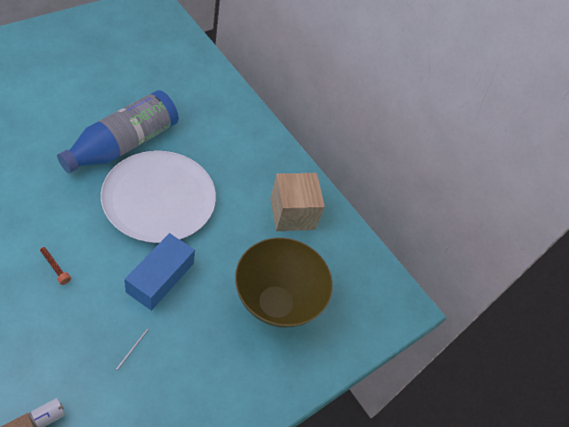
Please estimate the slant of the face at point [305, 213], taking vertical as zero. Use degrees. 0
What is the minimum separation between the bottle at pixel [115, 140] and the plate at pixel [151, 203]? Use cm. 0.7
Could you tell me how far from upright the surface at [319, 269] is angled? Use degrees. 21
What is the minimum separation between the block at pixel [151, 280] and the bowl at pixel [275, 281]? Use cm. 6.4
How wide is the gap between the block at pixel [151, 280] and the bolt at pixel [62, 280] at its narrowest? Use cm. 6.8
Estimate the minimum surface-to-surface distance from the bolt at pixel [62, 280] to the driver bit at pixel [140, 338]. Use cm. 11.4
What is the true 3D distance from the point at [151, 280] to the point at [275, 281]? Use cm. 16.1
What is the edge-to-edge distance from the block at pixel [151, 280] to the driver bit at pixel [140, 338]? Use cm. 2.4
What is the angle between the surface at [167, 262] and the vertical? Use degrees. 90
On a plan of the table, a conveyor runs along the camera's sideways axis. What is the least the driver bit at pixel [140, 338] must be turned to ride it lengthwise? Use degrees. 61
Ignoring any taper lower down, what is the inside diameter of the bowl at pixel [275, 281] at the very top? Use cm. 11.6
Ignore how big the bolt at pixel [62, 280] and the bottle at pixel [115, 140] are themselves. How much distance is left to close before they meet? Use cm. 11.1
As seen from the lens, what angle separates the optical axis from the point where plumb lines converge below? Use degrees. 36
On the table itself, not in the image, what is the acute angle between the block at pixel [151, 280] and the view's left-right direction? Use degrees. 57
